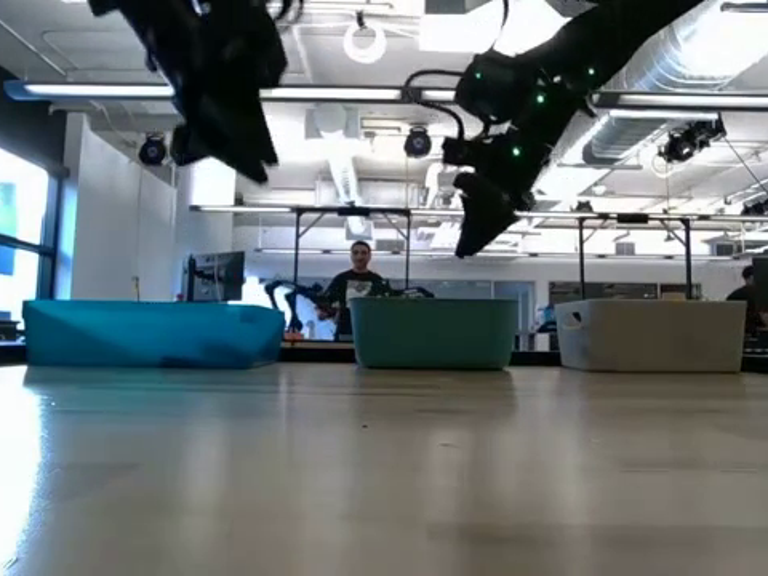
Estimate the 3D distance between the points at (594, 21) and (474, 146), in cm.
16.9
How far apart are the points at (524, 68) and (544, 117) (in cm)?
6.5
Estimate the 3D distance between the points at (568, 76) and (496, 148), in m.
0.103
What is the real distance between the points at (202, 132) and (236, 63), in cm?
7.8
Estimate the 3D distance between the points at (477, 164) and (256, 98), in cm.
26.9
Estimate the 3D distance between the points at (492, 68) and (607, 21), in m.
0.127
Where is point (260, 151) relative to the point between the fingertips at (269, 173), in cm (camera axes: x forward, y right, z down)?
-2.3, -0.3, -1.4
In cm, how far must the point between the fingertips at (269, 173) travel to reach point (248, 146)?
3.3
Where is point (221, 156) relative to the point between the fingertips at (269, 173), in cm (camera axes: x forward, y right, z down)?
0.4, -4.5, -1.7
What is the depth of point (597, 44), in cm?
52.8
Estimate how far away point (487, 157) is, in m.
0.593
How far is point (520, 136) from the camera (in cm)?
57.4
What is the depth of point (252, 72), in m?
0.434
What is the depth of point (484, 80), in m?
0.599
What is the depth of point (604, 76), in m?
0.567
